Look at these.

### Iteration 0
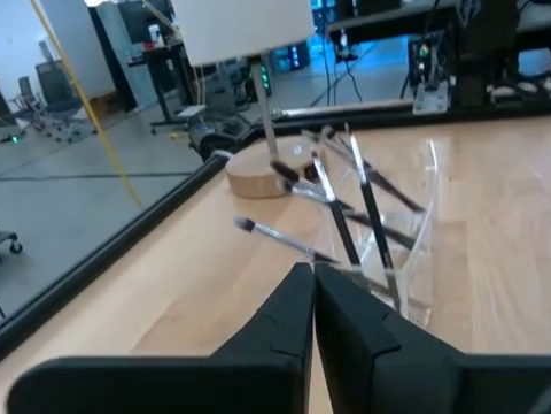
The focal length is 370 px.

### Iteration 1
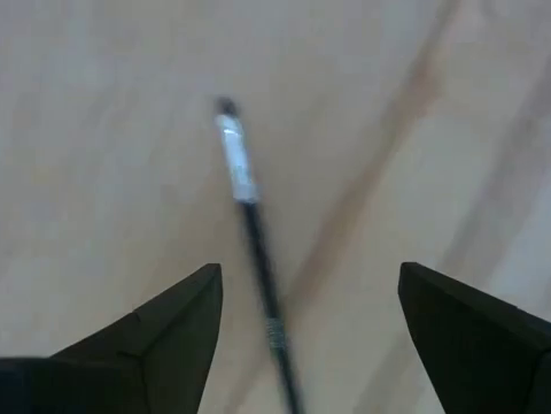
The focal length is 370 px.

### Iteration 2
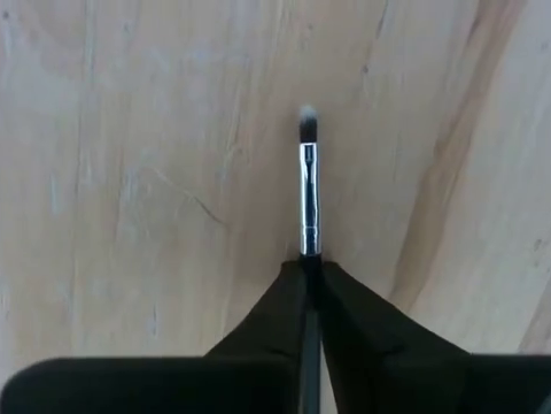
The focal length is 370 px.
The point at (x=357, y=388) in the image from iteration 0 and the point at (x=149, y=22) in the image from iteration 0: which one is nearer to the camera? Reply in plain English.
The point at (x=357, y=388) in the image from iteration 0 is the nearer one.
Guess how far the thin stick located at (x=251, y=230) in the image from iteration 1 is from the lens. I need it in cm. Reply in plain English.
Around 13.6 cm.
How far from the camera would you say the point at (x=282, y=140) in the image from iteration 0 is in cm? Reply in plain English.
About 55.9 cm.
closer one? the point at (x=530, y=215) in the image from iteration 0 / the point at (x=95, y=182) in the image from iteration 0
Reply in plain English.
It looks like the point at (x=530, y=215) in the image from iteration 0 is nearer.
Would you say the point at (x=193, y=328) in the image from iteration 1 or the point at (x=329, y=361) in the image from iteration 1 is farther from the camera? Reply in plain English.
The point at (x=329, y=361) in the image from iteration 1 lies farther out.
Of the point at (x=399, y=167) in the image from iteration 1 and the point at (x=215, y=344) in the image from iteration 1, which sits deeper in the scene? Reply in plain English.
The point at (x=399, y=167) in the image from iteration 1 sits farther back.
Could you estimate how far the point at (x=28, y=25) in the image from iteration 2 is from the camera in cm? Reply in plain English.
Looks like 6.4 cm.
